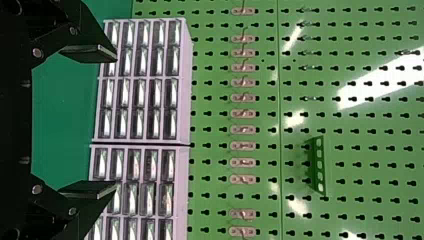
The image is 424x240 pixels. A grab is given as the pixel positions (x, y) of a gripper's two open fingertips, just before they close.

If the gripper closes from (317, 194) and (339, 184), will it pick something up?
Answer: No

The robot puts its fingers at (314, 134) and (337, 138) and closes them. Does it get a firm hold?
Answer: No

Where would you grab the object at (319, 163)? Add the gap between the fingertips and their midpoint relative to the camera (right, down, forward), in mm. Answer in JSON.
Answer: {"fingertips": [[310, 163], [335, 169]], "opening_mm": 69, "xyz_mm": [303, 123, 595]}

